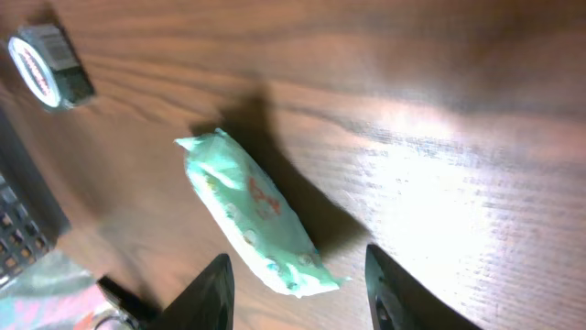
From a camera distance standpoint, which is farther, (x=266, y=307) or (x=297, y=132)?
(x=266, y=307)

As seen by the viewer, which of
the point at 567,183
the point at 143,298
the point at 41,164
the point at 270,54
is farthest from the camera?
the point at 143,298

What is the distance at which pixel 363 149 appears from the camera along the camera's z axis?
0.140 metres

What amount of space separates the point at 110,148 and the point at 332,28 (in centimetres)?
27.3

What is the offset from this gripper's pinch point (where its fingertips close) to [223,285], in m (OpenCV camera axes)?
(-0.018, -0.001, -0.013)

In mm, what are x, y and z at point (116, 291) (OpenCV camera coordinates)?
(-354, 259, 600)

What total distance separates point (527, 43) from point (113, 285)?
0.744 meters

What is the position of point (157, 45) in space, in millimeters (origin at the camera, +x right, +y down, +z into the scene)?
(-84, -74, 186)

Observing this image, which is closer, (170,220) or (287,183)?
(287,183)

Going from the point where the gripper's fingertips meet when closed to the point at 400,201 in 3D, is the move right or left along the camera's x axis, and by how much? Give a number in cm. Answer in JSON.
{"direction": "right", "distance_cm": 5.3}

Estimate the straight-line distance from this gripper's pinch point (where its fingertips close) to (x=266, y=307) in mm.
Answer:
207

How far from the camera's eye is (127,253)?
1.486 ft

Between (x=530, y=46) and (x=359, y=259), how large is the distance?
13.1 centimetres

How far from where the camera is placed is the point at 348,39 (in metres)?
0.120

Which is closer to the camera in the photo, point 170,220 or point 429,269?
point 429,269

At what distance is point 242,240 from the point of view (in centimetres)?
14.9

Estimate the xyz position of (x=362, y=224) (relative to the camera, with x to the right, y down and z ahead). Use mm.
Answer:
(39, 33, 162)

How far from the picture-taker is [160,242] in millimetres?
348

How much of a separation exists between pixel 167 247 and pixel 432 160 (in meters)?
0.314

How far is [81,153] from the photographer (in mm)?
353

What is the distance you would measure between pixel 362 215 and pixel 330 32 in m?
0.093

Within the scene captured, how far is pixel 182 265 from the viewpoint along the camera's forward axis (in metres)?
0.345

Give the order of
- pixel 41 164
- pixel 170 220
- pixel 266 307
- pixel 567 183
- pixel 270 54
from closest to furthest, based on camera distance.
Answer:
pixel 567 183
pixel 270 54
pixel 266 307
pixel 170 220
pixel 41 164

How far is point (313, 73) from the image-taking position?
135mm

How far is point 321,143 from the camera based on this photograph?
152mm

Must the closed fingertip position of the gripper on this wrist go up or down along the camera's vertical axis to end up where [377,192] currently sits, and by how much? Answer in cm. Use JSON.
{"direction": "up", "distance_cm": 2.0}

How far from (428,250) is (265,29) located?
0.436ft
